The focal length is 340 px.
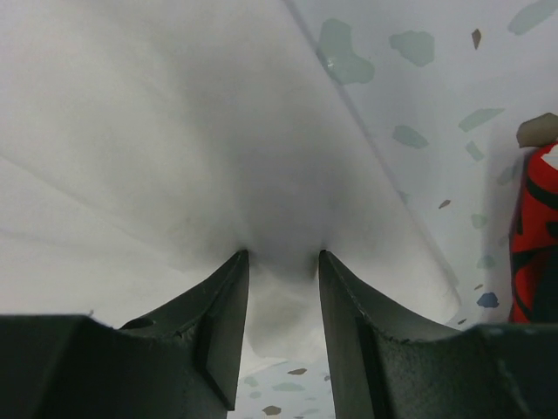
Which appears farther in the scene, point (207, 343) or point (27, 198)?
point (27, 198)

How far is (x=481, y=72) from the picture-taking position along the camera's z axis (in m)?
0.108

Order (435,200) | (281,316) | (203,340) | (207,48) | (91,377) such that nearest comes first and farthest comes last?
(91,377) < (203,340) < (207,48) < (435,200) < (281,316)

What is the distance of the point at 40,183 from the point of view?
118mm

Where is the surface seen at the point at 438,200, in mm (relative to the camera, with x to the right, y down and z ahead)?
(63, -6, 142)

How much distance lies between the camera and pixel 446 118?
11.8 cm

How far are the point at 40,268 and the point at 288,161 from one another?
11.5 cm

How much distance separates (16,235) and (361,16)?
0.145m

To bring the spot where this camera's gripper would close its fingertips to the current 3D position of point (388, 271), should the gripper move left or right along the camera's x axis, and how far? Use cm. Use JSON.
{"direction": "right", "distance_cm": 5.2}

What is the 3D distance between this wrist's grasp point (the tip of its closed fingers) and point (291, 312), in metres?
0.048

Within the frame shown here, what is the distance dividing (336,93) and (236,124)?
0.109ft

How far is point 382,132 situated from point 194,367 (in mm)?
94

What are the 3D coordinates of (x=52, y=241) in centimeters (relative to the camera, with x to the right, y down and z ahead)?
(-9.3, 1.0, 13.5)

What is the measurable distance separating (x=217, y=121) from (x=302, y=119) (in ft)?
0.090

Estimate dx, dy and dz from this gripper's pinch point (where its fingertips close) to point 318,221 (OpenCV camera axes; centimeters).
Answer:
(1.5, -1.5, -0.6)

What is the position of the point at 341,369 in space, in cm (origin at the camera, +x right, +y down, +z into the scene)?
(1.5, 4.2, 9.3)

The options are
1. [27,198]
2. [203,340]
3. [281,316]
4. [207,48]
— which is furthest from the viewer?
[281,316]

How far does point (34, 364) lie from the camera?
0.031 meters

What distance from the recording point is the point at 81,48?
0.302 ft

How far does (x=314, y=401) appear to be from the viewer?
26.4 cm

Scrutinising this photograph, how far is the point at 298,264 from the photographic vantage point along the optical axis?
15.9 centimetres

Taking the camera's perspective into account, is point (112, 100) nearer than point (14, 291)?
Yes

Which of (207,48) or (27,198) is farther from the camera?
(27,198)

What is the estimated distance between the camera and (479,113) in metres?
0.118

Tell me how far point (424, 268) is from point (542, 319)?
1.99 inches

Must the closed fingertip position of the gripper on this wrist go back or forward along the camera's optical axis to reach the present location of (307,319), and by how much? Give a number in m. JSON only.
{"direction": "forward", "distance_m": 0.039}

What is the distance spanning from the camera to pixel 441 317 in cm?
19.9
